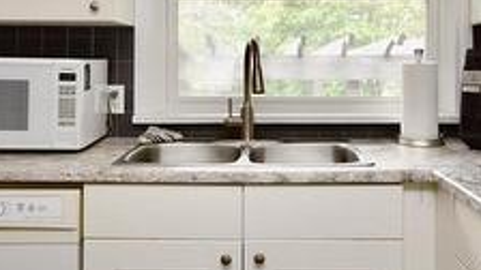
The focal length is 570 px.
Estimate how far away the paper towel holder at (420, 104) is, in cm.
206.2
